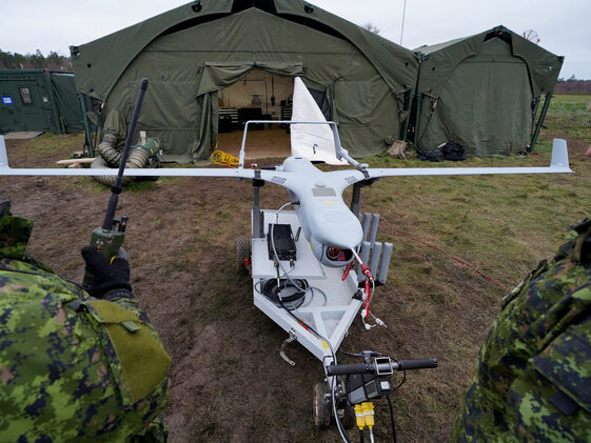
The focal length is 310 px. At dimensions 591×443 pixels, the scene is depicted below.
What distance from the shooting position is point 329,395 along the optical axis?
9.22ft

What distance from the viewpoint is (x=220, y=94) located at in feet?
61.5

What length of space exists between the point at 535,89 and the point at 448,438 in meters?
16.0

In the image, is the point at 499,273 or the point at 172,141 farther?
the point at 172,141

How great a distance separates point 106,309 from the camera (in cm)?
126

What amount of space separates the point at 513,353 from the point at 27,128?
2270cm

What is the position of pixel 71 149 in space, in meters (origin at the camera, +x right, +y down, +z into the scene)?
(-10.23, -3.26, 13.97)

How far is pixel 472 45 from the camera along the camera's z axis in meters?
12.5

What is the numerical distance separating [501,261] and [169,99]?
11221mm

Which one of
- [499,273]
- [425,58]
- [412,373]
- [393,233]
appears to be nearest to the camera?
[412,373]

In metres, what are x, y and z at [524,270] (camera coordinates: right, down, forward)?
(4.03, 0.88, 5.66)

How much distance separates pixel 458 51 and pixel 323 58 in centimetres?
534

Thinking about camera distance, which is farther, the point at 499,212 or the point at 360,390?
the point at 499,212

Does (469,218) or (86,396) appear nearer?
(86,396)

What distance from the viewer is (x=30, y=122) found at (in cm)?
1667

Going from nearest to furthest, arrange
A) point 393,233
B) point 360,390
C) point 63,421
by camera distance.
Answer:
point 63,421
point 360,390
point 393,233

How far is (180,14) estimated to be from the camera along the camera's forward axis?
9989 mm

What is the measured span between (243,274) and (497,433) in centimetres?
437

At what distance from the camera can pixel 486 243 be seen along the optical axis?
261 inches

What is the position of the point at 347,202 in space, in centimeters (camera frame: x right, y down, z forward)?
(143, -53, 883)

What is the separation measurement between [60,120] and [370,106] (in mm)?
16676

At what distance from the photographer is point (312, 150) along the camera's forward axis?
681 centimetres

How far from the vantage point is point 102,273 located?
6.21 ft
